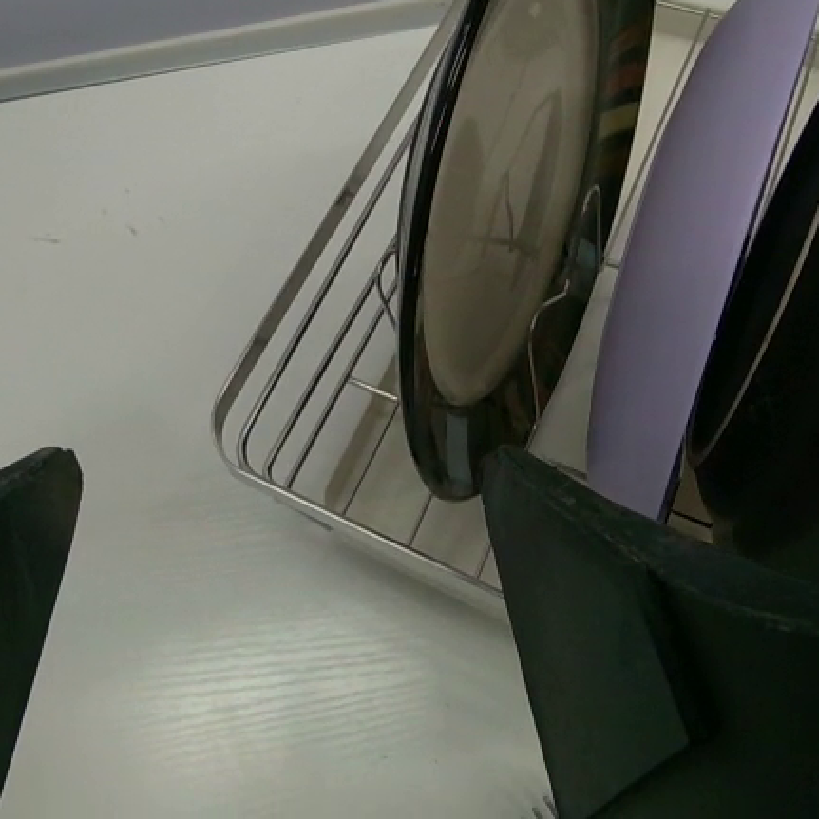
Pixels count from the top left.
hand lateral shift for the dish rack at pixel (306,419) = Right 0.007 metres.
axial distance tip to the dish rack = 0.146 metres.
